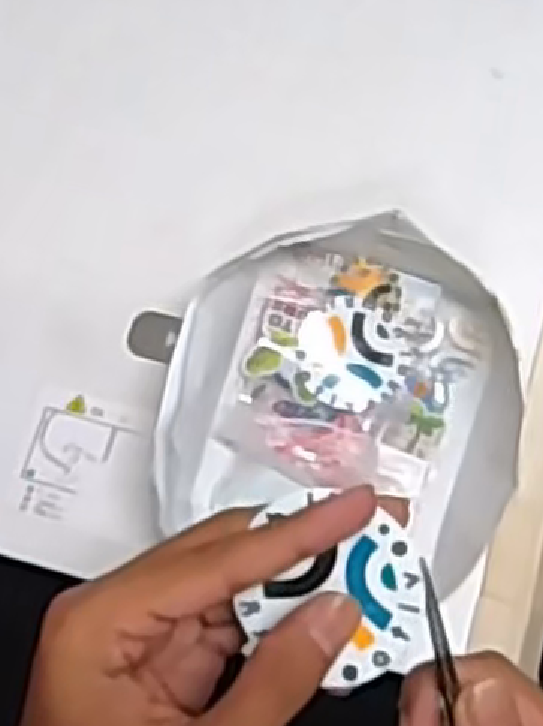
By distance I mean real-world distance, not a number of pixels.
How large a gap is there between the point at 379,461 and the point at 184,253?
0.477 feet

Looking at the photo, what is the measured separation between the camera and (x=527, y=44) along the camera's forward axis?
2.027ft

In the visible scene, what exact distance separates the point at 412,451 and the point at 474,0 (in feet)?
0.81

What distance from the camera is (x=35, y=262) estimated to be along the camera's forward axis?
0.61m

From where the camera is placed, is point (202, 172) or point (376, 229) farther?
point (202, 172)

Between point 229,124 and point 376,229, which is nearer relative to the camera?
point 376,229

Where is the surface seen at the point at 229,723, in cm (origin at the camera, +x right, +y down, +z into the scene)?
(-1.2, 10.1, 34.7)

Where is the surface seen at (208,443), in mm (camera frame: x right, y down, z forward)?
(-29, 37, 564)

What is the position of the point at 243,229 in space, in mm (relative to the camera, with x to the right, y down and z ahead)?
(-15, -69, 607)

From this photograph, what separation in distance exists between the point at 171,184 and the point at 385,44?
13.7 centimetres

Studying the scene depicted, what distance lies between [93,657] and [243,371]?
24.0cm

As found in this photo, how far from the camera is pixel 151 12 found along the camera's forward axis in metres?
0.64

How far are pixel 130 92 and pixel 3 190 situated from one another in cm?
8.6

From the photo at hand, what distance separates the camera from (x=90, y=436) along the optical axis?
58.4 cm

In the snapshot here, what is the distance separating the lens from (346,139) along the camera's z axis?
0.61 m

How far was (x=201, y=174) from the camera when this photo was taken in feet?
2.02

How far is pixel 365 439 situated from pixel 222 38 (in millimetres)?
233

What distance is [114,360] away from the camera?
1.946ft

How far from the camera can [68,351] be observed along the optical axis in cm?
59.6

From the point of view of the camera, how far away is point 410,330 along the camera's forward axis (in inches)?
22.73
